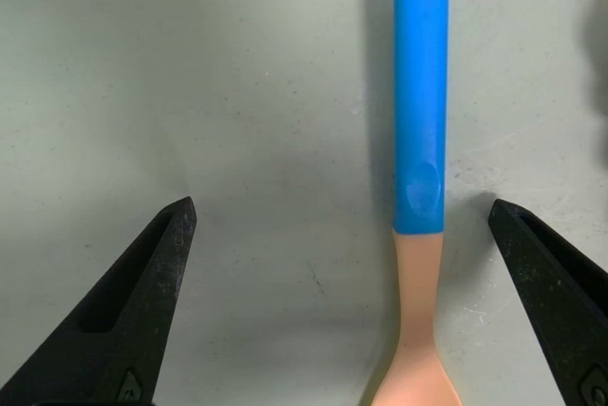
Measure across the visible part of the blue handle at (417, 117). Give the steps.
Physical span ~ 1.4 cm
Edge pixels: (395, 117), (446, 117)
Apparent span = 446 - 395 = 51 px
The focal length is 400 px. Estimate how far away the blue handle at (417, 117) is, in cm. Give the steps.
Distance = focal length * physical span / apparent span = 400 * 1.4 / 51 = 11.0 cm
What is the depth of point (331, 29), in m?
0.121
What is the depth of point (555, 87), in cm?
11.9
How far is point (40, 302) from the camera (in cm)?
14.1
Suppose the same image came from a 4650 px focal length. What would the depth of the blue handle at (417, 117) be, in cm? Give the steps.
Distance = focal length * physical span / apparent span = 4650 * 1.4 / 51 = 127.6 cm
